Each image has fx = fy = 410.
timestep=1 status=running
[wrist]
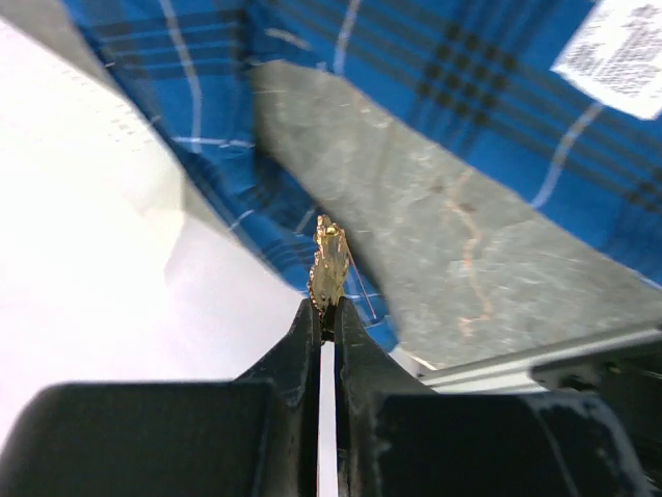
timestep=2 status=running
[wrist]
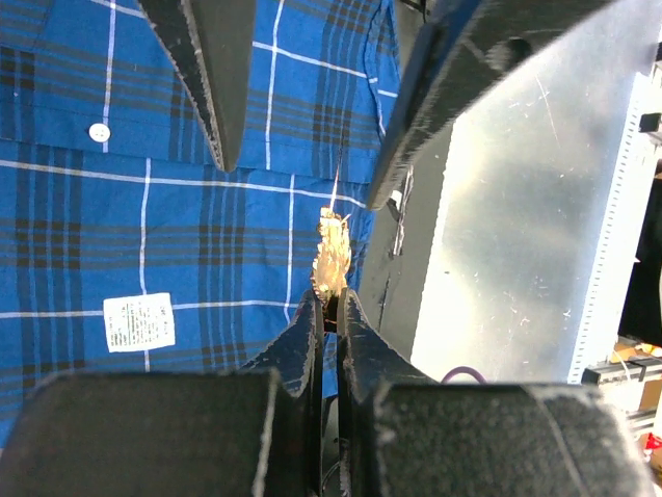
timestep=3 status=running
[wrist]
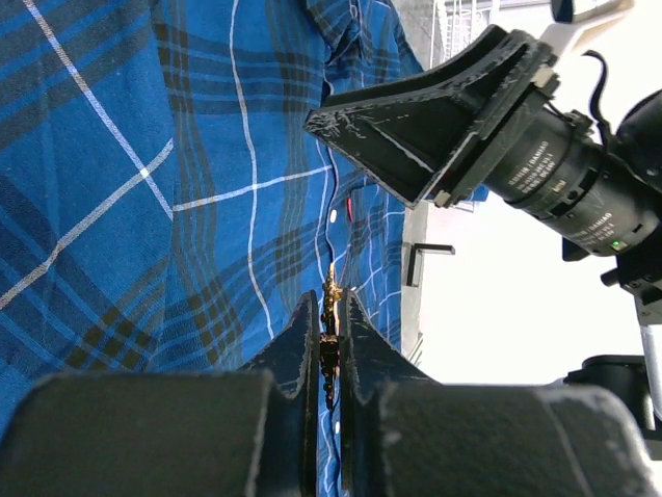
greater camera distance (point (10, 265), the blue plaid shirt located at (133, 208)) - The blue plaid shirt located at (133, 208)
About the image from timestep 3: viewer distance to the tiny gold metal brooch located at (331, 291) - 14.3 cm
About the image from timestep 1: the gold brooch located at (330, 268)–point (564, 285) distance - 25.0 cm
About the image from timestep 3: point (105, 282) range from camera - 16.9 cm
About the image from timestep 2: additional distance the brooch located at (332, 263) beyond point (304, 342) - 4.1 cm
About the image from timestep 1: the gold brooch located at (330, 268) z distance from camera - 13.2 cm
